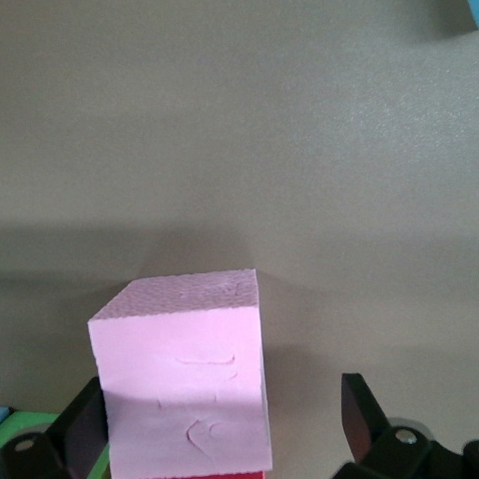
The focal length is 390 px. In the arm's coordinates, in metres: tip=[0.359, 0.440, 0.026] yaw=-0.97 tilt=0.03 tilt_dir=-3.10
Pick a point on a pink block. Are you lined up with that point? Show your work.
Pink block: pixel (177, 344)
Spot straight below the gripper: (228, 381)
Offset right in the picture ≈ -0.014 m
Offset up in the picture ≈ 0.031 m
Picture right, in the arm's axes = (cos(yaw), sin(yaw)) = (cos(-0.97), sin(-0.97)) = (0.565, -0.825)
Picture up, in the arm's axes = (-sin(yaw), cos(yaw)) = (0.825, 0.565)
Move = offset right × picture right + offset up × picture up = -0.014 × (0.565, -0.825) + 0.031 × (0.825, 0.565) = (0.018, 0.029) m
Target = tip + move = (0.359, 0.440) + (0.018, 0.029) = (0.377, 0.469) m
Length of the move = √(0.018² + 0.029²) = 0.034 m
Lined up (within 0.02 m)? 0.034 ≥ 0.02, so no
